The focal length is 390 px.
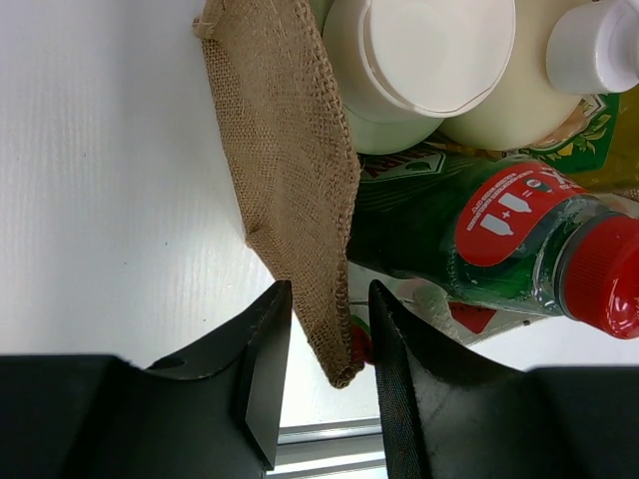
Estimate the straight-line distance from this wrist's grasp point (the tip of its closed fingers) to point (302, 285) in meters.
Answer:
0.016

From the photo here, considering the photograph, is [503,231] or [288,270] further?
[288,270]

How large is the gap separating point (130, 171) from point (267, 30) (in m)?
0.145

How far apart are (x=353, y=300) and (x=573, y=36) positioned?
0.390 feet

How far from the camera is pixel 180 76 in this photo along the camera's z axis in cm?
22.5

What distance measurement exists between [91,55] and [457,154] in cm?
19.9

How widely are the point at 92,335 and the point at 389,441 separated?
230 mm

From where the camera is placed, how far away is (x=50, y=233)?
0.229 m

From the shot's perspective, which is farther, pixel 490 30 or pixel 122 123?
pixel 122 123

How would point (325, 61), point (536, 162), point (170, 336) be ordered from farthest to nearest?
point (170, 336)
point (536, 162)
point (325, 61)

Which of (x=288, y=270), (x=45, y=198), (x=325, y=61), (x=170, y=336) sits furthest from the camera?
(x=170, y=336)

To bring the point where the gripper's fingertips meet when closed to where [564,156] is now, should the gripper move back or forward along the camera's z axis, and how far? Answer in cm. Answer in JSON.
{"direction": "forward", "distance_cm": 4.0}

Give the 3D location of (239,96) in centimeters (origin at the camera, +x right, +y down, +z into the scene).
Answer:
(-4.6, -7.7, 20.7)

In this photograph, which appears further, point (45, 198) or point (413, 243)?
point (45, 198)

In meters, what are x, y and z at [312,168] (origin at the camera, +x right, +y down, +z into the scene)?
(-0.004, -0.025, 0.134)

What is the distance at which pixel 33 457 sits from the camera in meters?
0.030

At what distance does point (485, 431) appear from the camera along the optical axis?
0.047m

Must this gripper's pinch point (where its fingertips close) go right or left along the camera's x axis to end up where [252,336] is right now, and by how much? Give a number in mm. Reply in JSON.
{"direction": "left", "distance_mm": 18}

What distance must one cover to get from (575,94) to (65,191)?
0.260 m

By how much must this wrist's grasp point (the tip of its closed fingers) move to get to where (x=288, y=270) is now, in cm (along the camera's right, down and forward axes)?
(-1.8, -0.4, 3.8)

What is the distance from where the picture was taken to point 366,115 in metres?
0.129

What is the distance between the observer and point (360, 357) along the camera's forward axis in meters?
0.131

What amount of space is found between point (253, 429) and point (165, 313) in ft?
0.679

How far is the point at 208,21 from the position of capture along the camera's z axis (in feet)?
0.627

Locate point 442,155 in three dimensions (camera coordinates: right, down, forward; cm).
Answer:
(4.9, -3.6, 16.3)

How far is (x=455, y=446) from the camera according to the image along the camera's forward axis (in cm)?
5.7

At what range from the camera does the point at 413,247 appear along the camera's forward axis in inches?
5.36
